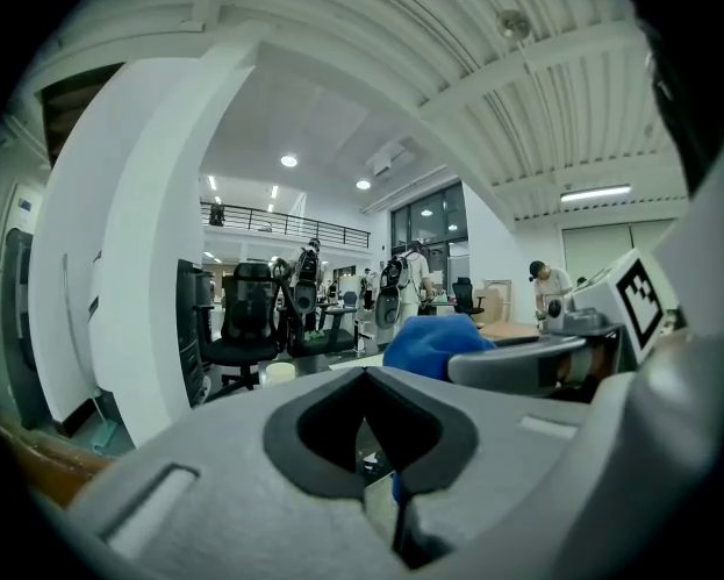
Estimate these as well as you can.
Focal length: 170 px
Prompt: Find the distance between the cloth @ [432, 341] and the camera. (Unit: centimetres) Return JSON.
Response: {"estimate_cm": 14}

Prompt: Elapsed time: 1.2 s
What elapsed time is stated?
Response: 1.2 s

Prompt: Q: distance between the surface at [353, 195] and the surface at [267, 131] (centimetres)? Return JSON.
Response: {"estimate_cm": 425}

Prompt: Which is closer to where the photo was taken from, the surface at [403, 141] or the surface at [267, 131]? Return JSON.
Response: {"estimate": "surface at [267, 131]"}

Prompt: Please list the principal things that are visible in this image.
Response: Gripper, office chairs, people, blue cloth, railing, ceiling lights

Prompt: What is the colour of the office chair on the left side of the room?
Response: Black

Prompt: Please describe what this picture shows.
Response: A wide-angle view over a grey gripper shows a bright, white-walled indoor workspace with people, chairs, tables and an upper level behind a railing.

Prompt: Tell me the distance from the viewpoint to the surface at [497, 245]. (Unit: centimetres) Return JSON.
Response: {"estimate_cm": 384}

